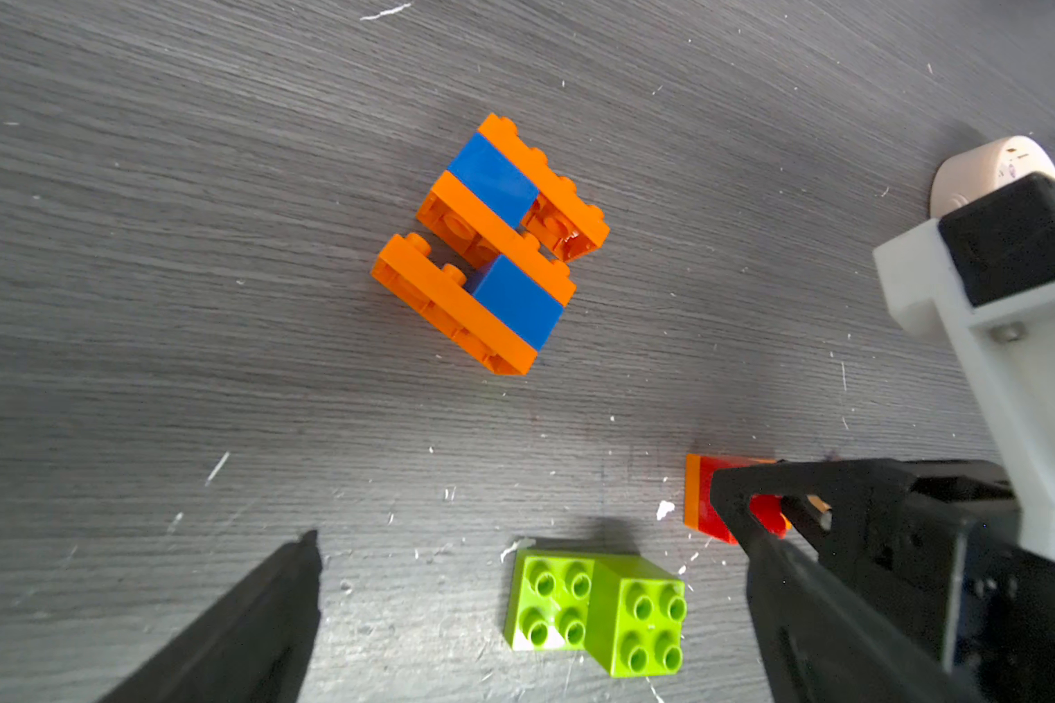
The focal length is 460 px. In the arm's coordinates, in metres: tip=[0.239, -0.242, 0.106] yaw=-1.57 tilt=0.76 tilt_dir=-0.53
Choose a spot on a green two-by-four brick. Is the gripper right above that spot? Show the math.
Green two-by-four brick: at (605, 604)
Going straight down, the gripper lands at: (417, 491)
Error right in the image: about 0.070 m
Error up in the image: about -0.042 m
Image right, in the arm's axes = (cos(yaw), sin(yaw)) = (cos(-1.57), sin(-1.57)) = (0.001, -1.000)
Image up, in the arm's axes = (-sin(yaw), cos(yaw)) = (1.000, 0.001)
Move = error right * image right + error up * image up = 0.070 * (0.001, -1.000) + (-0.042) * (1.000, 0.001) = (-0.042, -0.070) m
New position = tip + move = (0.239, -0.242) + (-0.042, -0.070) = (0.197, -0.312) m
Distance to move = sqrt((-0.042)^2 + (-0.070)^2) = 0.082 m
Lined up (within 0.02 m)? 0.082 >= 0.02, so no
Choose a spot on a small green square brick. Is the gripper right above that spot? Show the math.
Small green square brick: at (553, 577)
Going straight down, the gripper lands at: (417, 491)
Error right in the image: about 0.051 m
Error up in the image: about -0.033 m
Image right, in the arm's axes = (cos(yaw), sin(yaw)) = (cos(-1.57), sin(-1.57)) = (0.001, -1.000)
Image up, in the arm's axes = (-sin(yaw), cos(yaw)) = (1.000, 0.001)
Move = error right * image right + error up * image up = 0.051 * (0.001, -1.000) + (-0.033) * (1.000, 0.001) = (-0.033, -0.051) m
New position = tip + move = (0.239, -0.242) + (-0.033, -0.051) = (0.206, -0.293) m
Distance to move = sqrt((-0.033)^2 + (-0.051)^2) = 0.061 m
Lined up (within 0.02 m)? 0.061 >= 0.02, so no
